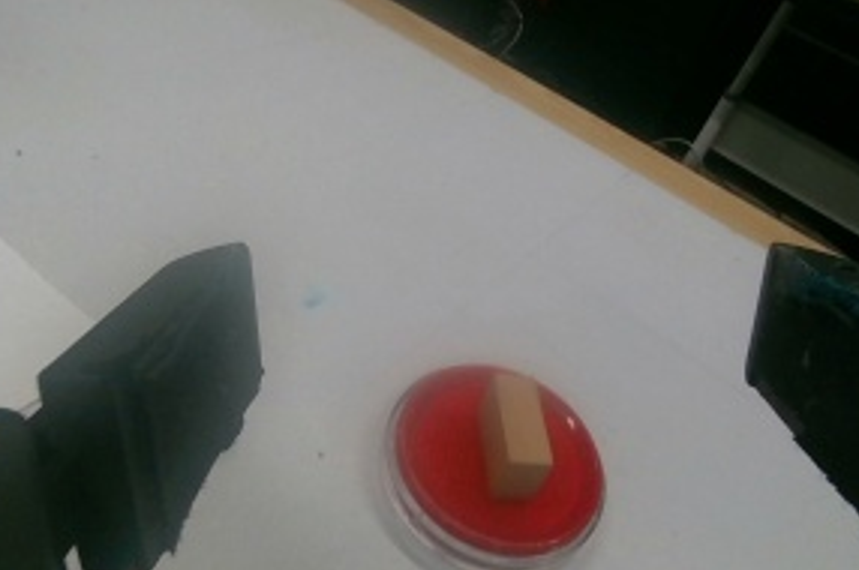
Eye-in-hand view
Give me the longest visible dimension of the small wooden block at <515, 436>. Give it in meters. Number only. 0.04
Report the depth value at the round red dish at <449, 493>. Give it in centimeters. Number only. 21
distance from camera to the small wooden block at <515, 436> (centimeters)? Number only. 21
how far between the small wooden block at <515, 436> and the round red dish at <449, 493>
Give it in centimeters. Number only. 3
